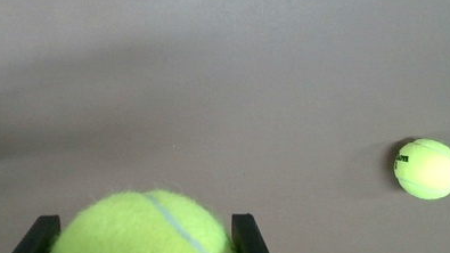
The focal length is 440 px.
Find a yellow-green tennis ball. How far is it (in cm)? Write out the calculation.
Pixel: (426, 165)
Edges: (427, 139), (427, 198)
Size in pixels = 198 - 139 = 59 px
True size ≈ 6.6 cm
Distance from the camera = focal length · true size / size in pixels = 440 · 6.6 / 59 = 49.2 cm
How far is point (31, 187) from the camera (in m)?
0.544
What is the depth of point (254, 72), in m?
0.528
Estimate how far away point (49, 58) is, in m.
0.523
